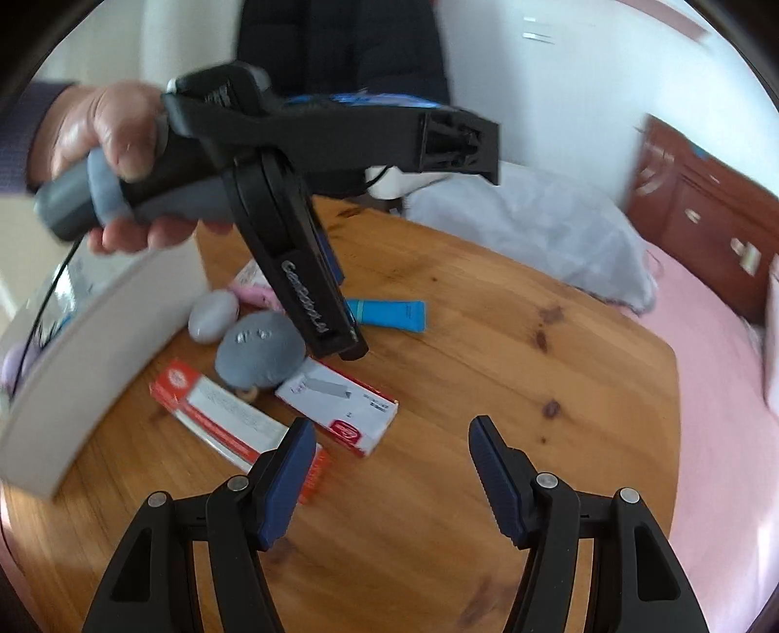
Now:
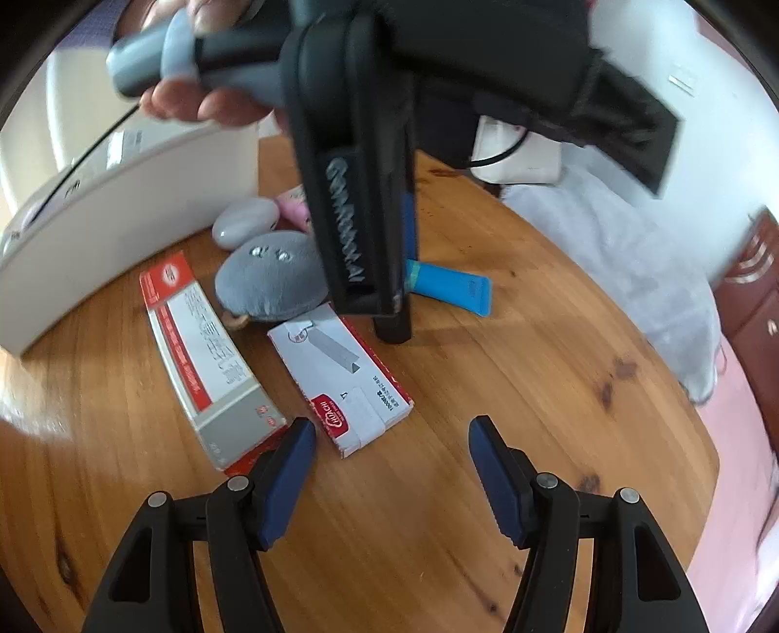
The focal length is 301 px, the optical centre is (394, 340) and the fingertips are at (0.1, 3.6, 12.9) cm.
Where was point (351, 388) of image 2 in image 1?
[351, 408]
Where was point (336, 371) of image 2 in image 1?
[336, 401]
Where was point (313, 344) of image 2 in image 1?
[312, 389]
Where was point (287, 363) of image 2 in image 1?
[299, 408]
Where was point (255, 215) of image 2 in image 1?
[221, 308]
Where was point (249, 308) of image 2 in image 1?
[256, 381]
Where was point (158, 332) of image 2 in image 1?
[192, 425]
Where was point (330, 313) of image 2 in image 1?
[315, 363]
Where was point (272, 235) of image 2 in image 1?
[245, 321]
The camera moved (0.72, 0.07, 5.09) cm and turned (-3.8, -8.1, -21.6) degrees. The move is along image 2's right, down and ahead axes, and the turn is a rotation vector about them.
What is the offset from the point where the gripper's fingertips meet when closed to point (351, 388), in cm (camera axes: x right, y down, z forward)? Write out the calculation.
In image 1: (351, 408)
Lens distortion: small
With the camera's turn undone = (351, 408) rotated by (3.8, 8.1, 21.6) degrees = (375, 375)
Disparity in x = 375 − 351 = 24 px
Pixels from centre = 375 − 394 = -19 px
Depth = (focal length × move right − pixels from centre × move ahead) / disparity = (301 × 0.72 − (-19) × 5.09) / 24 = (216.72 − (-96.71)) / 24 = 313.43 / 24 = 13.1 cm
Right of the camera = (x − centre x) × depth / focal length = (351 − 394) × 13.1 / 301 = -1.9 cm
Down from the camera = (y − centre y) × depth / focal length = (388 − 340) × 13.1 / 301 = 2.1 cm
Offset = (right, down, depth) − fingertips = (-1.9, 2.1, 13.1) − (0.1, 3.6, 12.9) = (-2.0, -1.5, 0.2) cm
Between the fingers? maybe
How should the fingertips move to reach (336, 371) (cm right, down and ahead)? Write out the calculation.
In image 1: (336, 401)
Lens distortion: small
With the camera's turn undone = (336, 401) rotated by (3.8, 8.1, 21.6) degrees = (365, 363)
Disparity in x = 365 − 336 = 29 px
Pixels from centre = 365 − 394 = -29 px
Depth = (focal length × move right − pixels from centre × move ahead) / disparity = (301 × 0.72 − (-29) × 5.09) / 29 = (216.72 − (-147.61)) / 29 = 364.33 / 29 = 12.6 cm
Right of the camera = (x − centre x) × depth / focal length = (336 − 394) × 12.6 / 301 = -2.4 cm
Down from the camera = (y − centre y) × depth / focal length = (371 − 340) × 12.6 / 301 = 1.3 cm
Offset = (right, down, depth) − fingertips = (-2.4, 1.3, 12.6) − (0.1, 3.6, 12.9) = (-2.5, -2.3, -0.3) cm
Between the fingers? no
